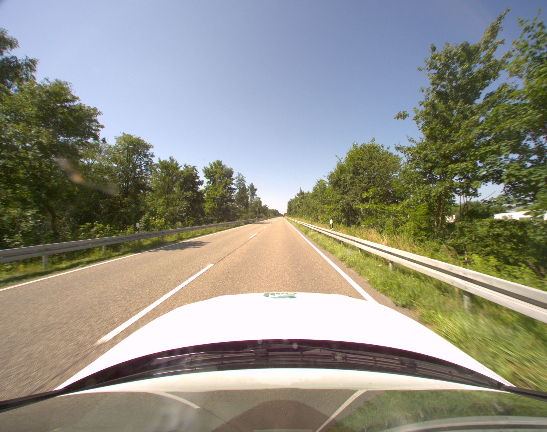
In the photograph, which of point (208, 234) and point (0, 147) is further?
point (208, 234)

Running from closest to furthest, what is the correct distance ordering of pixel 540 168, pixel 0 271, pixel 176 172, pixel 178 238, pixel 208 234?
1. pixel 540 168
2. pixel 0 271
3. pixel 178 238
4. pixel 208 234
5. pixel 176 172

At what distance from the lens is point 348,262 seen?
6.02 meters

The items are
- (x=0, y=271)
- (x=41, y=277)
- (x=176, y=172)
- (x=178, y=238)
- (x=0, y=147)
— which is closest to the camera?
(x=41, y=277)

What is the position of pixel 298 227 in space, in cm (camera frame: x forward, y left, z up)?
(2430, -253, -148)

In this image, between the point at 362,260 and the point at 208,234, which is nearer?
the point at 362,260

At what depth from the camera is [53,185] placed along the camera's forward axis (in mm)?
9053

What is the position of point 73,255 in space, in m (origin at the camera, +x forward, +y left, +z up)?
(8.89, 8.87, -1.76)

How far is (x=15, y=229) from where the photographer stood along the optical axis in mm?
12650

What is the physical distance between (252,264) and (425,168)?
7912 millimetres

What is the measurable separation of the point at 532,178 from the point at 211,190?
49.0m

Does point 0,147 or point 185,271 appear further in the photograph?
point 0,147

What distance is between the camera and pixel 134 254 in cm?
844

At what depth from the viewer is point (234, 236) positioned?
1532cm

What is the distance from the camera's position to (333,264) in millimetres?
6291

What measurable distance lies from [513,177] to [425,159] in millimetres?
2831

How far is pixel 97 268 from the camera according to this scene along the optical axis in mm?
6212

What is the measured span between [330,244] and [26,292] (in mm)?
9073

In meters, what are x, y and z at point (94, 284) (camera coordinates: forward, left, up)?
(4.76, 4.25, -1.60)

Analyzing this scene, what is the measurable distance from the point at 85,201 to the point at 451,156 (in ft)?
56.6

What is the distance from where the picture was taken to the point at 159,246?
10591mm

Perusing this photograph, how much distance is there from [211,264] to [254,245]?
4119mm

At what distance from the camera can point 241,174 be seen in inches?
2454
